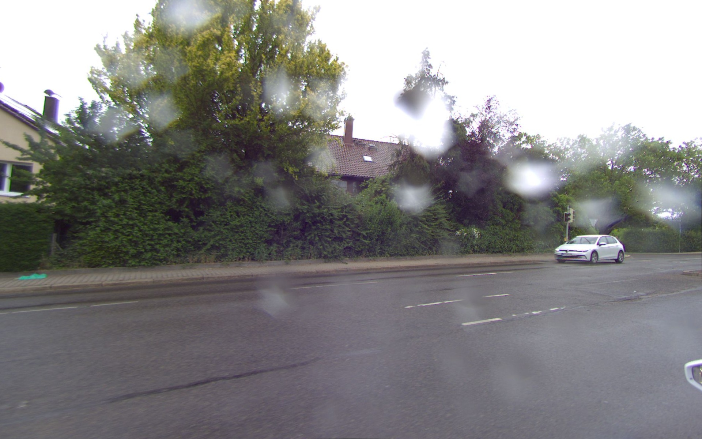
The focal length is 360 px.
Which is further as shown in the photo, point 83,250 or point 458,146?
point 458,146

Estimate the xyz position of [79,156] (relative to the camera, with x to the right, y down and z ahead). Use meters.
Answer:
(-8.69, -1.99, 11.40)

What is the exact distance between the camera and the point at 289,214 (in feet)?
49.1

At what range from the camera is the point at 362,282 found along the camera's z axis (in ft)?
53.6

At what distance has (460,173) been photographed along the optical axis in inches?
763

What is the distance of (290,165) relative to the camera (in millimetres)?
14352

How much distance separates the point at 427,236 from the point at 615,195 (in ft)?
104

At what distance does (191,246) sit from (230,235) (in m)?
1.40

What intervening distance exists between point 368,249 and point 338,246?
1.76m

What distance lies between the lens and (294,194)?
598 inches

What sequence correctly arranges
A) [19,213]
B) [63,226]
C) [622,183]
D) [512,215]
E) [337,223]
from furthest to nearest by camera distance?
[622,183] > [512,215] > [337,223] > [63,226] > [19,213]

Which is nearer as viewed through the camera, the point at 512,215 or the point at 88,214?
the point at 88,214

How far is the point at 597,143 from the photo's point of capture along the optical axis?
4346cm

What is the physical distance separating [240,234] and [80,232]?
4.93 meters

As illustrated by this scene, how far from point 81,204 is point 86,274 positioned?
2.27 m

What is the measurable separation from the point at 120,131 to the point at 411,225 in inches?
495

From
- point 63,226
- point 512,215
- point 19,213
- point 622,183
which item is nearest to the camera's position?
point 19,213

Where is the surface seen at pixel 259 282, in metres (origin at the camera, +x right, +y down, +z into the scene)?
(-3.73, 2.28, 14.16)

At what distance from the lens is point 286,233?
15053mm

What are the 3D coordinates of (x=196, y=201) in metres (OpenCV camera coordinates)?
(-6.55, -0.83, 14.96)

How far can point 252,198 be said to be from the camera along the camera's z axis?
47.0 ft

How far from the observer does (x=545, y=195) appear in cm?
2359

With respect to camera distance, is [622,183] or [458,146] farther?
[622,183]
